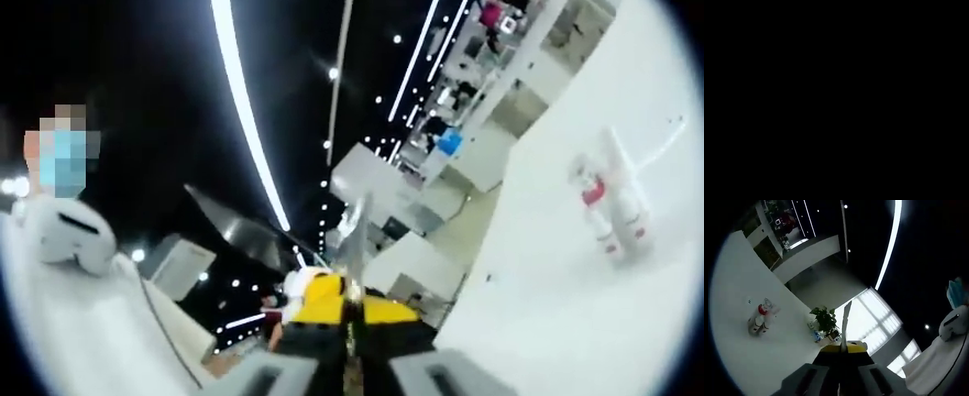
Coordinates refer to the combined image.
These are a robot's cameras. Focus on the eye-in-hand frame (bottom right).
the small green plant @ 825,320 depth ... 99 cm
the spot at 810,340 depth ... 76 cm
the spot at 811,345 depth ... 69 cm
the long bright light strip @ 889,245 depth ... 115 cm
the spot at 831,286 depth ... 287 cm
the spot at 887,350 depth ... 196 cm
farther of the spot at 818,258 and the spot at 823,264 ... The spot at 823,264
sensor-to-spot at 818,257 distance ... 244 cm
